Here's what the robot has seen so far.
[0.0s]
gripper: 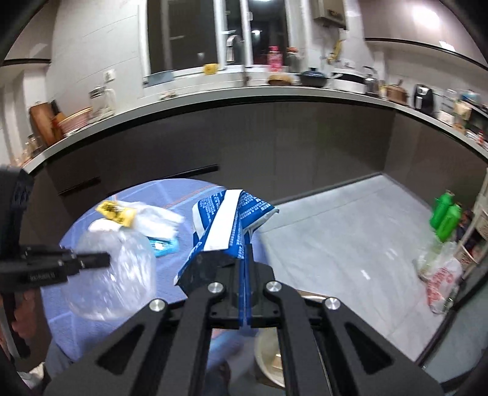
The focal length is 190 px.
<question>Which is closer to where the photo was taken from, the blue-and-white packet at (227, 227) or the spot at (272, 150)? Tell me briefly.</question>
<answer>The blue-and-white packet at (227, 227) is nearer the lens.</answer>
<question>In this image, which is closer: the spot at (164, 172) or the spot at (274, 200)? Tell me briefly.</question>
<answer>The spot at (164, 172) is closer to the camera.</answer>
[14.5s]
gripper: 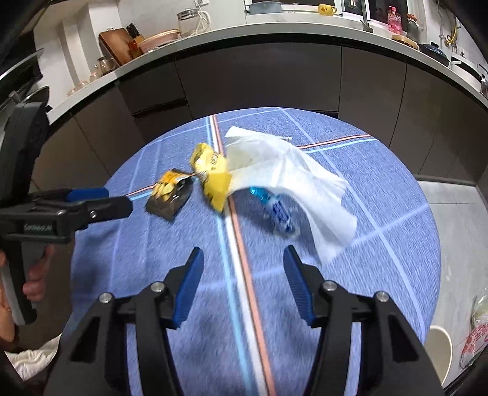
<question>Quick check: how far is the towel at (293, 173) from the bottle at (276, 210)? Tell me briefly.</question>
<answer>Best guess: 1.5in.</answer>
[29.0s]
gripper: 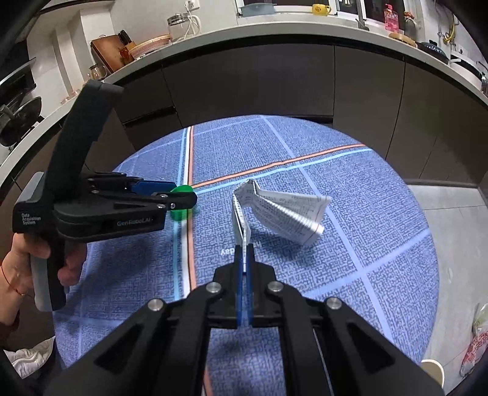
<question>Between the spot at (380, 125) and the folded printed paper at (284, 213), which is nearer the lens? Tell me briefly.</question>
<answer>The closer one is the folded printed paper at (284, 213).</answer>
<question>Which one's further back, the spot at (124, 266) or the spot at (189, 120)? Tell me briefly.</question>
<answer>The spot at (189, 120) is deeper.</answer>
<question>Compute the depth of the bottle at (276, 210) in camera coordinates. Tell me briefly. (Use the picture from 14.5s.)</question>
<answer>6.8in.</answer>
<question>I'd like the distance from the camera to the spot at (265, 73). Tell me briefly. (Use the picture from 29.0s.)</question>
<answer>That's 22.8in.</answer>
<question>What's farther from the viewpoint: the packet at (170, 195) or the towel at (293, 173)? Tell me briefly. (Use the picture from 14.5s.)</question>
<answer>The packet, it's more distant.</answer>
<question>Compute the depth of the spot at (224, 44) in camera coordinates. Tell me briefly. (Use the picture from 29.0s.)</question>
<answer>Looks like 19.7in.</answer>
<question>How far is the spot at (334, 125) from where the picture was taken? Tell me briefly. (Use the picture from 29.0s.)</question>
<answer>Maybe 27.9in.</answer>
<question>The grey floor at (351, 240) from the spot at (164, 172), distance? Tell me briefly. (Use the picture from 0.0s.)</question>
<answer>approx 45.9in</answer>
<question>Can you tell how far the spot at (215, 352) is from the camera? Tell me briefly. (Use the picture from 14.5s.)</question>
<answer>Its depth is about 4.8in.</answer>
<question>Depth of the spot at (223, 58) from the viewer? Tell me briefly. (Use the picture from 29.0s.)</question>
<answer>21.6in.</answer>
